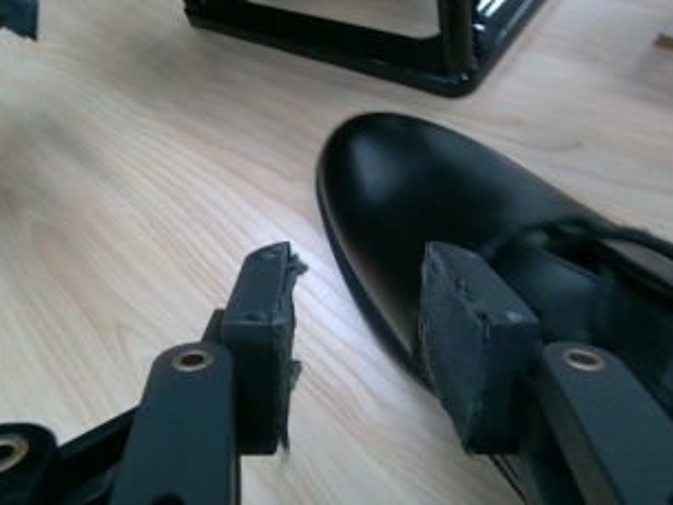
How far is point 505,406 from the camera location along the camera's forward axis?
7.8cm

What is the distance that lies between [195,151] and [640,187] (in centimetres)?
25.5

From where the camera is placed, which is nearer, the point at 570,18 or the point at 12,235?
the point at 570,18

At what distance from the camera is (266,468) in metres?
0.203

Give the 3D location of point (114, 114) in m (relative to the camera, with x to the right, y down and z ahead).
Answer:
(-0.174, -0.108, 0.370)

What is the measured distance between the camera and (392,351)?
8.22 inches

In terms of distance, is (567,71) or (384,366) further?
(567,71)

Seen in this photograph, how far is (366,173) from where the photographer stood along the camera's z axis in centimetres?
21.0

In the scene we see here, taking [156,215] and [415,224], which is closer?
[415,224]

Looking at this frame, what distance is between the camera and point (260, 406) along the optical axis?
0.077m

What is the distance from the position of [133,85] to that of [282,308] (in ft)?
1.211

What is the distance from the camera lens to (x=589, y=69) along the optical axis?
266mm

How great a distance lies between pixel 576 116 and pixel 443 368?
21.1 centimetres

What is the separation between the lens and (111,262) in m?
0.289

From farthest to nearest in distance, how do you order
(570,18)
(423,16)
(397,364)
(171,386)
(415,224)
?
(423,16) > (570,18) > (397,364) > (415,224) > (171,386)

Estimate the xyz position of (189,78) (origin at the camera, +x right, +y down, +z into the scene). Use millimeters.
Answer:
(-113, -133, 366)

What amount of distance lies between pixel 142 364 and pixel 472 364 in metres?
0.211

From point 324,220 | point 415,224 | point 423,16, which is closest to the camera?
point 415,224

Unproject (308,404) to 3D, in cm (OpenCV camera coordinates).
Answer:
(-1.2, 6.7, 21.2)

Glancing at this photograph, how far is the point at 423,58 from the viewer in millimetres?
287

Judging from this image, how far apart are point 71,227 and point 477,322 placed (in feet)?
1.026

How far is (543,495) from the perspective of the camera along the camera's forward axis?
0.217 ft

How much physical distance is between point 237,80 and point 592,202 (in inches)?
9.74
